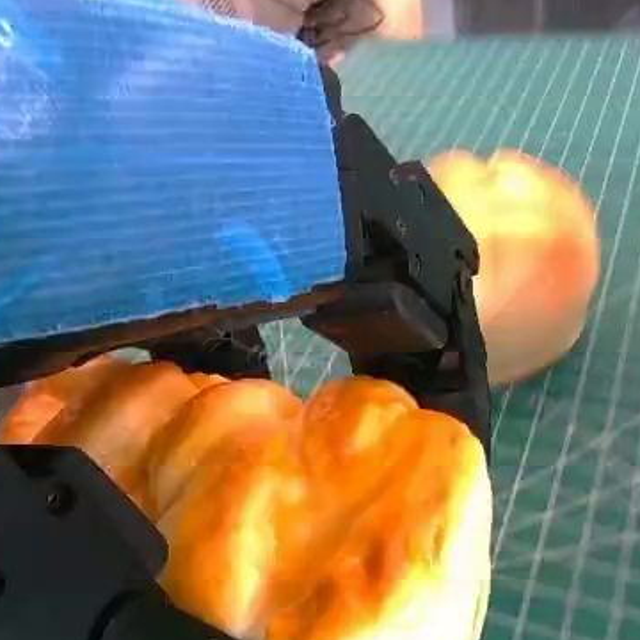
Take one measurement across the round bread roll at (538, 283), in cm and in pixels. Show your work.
Actual span ≈ 6.2 cm
Edge pixels: (500, 151), (560, 356)
Span in the image = √((560 − 500)² + (356 − 151)²) = 214 px
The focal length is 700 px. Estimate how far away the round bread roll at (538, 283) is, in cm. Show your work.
Distance = focal length × actual span / span in the image = 700 × 6.2 / 214 = 20.3 cm
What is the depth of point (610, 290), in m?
0.23
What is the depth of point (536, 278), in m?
0.18
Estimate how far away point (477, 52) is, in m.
0.37
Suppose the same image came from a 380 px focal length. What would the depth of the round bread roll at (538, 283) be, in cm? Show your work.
Distance = focal length × actual span / span in the image = 380 × 6.2 / 214 = 11.0 cm
